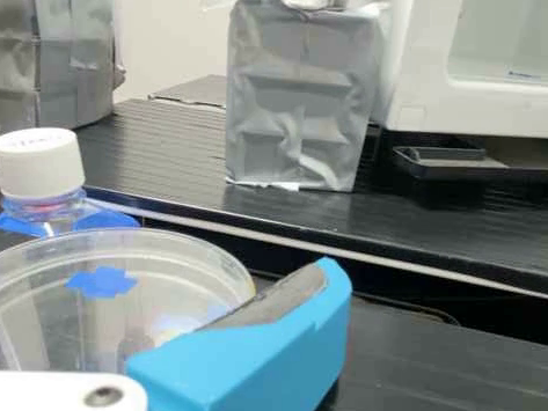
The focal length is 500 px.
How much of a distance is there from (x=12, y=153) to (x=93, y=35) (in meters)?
0.215

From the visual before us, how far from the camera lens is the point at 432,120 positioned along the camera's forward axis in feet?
1.129

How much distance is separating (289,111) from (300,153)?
2.8 centimetres

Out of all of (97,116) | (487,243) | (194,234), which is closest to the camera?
(487,243)

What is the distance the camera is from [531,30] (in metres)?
0.615

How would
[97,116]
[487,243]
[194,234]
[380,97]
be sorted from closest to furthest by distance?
[487,243] < [194,234] < [380,97] < [97,116]

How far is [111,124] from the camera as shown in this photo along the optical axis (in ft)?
1.485

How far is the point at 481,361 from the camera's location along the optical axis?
6.92 inches

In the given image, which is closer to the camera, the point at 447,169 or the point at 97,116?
the point at 447,169

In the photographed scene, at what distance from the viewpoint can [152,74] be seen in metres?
1.175

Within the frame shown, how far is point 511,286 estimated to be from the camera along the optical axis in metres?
0.257

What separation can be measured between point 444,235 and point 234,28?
17.3 cm

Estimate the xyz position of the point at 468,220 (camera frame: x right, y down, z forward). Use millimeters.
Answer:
(119, 9, 313)

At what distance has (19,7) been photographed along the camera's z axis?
0.349m

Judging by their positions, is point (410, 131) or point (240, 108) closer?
point (240, 108)

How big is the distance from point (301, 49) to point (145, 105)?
0.271 m

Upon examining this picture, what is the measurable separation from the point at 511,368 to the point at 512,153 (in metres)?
0.270

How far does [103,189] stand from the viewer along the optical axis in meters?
0.313

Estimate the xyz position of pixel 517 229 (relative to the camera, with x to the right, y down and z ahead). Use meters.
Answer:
(0.145, 0.015, 0.305)

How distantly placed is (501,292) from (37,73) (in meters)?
0.337

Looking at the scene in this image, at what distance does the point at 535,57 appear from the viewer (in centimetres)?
60.8

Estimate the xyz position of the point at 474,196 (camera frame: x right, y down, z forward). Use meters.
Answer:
(0.139, -0.006, 0.353)
